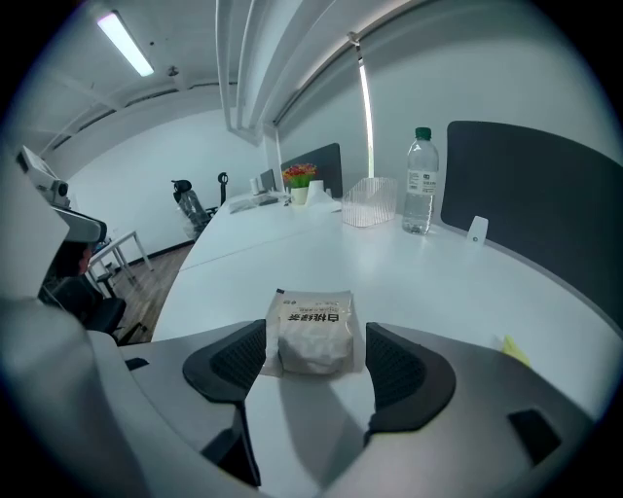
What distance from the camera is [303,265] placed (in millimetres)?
227

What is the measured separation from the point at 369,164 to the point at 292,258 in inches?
31.27

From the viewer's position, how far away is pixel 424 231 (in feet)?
0.89

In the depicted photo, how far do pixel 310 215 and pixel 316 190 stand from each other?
0.17 metres

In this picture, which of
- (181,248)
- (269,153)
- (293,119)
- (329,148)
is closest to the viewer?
(329,148)

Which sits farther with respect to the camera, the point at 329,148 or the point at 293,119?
the point at 293,119

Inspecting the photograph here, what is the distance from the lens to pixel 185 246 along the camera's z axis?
8.238 ft

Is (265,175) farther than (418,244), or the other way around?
(265,175)

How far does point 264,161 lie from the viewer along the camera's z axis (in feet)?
6.76

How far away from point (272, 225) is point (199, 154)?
3.00m

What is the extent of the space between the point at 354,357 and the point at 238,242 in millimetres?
340

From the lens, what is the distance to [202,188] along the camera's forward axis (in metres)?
2.25

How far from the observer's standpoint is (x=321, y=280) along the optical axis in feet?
0.62

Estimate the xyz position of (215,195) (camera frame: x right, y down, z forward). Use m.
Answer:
(-1.825, -1.110, 2.403)

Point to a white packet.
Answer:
[313,320]

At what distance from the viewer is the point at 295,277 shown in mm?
201

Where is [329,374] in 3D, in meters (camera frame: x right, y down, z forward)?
(0.013, 0.091, 0.091)

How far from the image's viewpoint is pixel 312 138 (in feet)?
3.66
